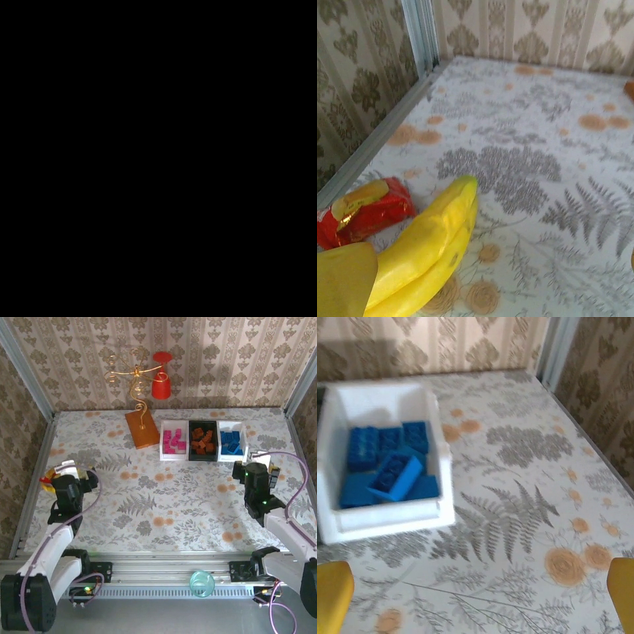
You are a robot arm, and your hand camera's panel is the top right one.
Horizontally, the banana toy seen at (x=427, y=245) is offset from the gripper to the left.
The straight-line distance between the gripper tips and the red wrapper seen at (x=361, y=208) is 7.3 in.
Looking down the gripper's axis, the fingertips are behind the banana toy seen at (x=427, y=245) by 3.0 in.
